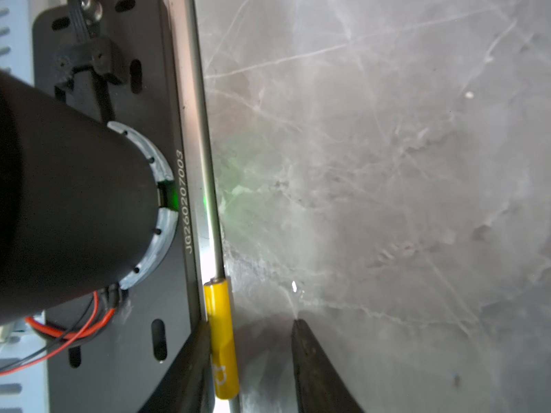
What is the true 3D distance from the yellow battery at (222, 332) to the black mounting plate at (157, 104)?
approx 98 mm
Please tell me the depth of the black mounting plate at (157, 104) as seen from the camera.
It's about 99 mm away.
Guess how far the yellow battery at (222, 332) is from the lens.
It's about 97 mm away.
How far away does point (152, 70) sit from the point where this was shot?
I'd estimate 100 mm.
Please tell me the depth of point (208, 70) as seen from the camera.
Point (208, 70) sits about 108 mm away.
the camera and point (436, 260) less than 46 mm apart? Answer yes or no.
no
Along the viewing direction, how far away is point (8, 348)?
101 mm or so.
How far does point (3, 354) lie from the point of view of this shot?
Its depth is about 101 mm.
